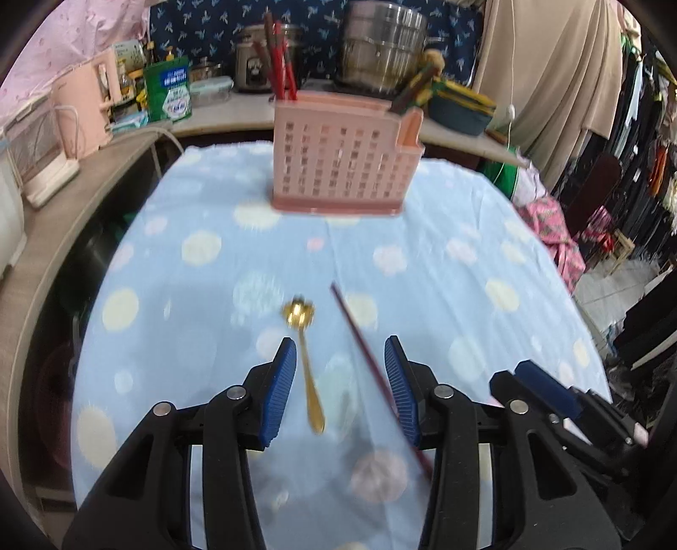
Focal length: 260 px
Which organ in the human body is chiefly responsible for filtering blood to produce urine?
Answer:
The kidney.
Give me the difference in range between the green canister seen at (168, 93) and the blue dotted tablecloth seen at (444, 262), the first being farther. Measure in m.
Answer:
0.109
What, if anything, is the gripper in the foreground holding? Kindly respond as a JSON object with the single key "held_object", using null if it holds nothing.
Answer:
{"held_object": null}
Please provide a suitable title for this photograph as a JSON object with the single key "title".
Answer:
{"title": "Robot Gripper Above a Kitchen Table"}
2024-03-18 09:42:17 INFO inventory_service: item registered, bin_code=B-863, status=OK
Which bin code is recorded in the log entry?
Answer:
The recorded bin code is B-863.
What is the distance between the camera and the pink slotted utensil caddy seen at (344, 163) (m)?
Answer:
0.285
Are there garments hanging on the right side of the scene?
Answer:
Yes, there are.
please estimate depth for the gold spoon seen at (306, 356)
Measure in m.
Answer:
0.214
